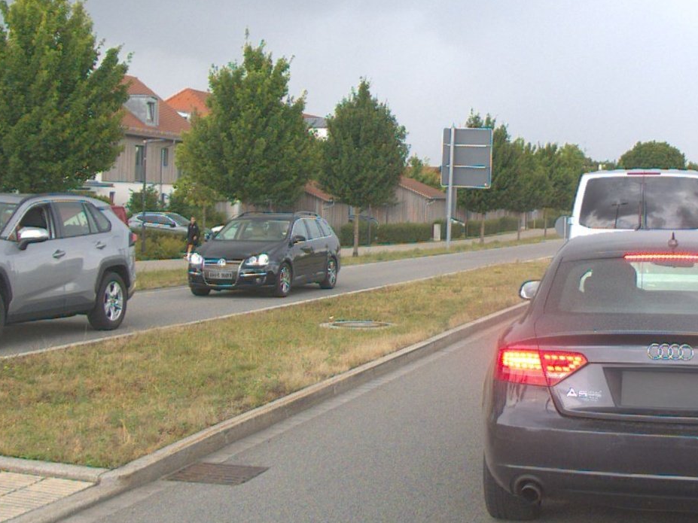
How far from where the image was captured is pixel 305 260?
2268 cm

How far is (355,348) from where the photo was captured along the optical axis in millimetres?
12550

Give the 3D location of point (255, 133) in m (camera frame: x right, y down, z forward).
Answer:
(-2.94, -3.85, 38.33)

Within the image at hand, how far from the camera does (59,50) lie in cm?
2758

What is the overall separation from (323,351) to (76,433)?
450 cm

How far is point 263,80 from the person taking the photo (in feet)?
125

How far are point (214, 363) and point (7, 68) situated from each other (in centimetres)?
1702

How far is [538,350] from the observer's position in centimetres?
528

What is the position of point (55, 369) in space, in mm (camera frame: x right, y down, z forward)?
(-2548, 884, 10738)

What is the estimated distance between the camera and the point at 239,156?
3782cm

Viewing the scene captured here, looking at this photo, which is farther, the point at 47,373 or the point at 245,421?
the point at 47,373

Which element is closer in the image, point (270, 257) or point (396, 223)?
point (270, 257)

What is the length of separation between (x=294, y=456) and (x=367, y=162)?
41821 mm

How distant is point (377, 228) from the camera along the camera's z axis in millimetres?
71364

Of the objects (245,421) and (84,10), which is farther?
(84,10)

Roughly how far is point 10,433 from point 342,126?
42.5 m

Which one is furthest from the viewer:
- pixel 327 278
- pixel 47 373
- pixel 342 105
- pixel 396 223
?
pixel 396 223

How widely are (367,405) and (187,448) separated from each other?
93.7 inches

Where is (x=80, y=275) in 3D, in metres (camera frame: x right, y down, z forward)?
(-3.20, 0.15, 14.66)

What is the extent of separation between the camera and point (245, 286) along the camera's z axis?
21248 millimetres

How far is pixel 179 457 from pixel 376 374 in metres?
3.97

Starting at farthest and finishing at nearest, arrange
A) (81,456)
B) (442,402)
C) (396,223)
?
(396,223) > (442,402) > (81,456)

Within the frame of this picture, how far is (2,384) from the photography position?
10.0m
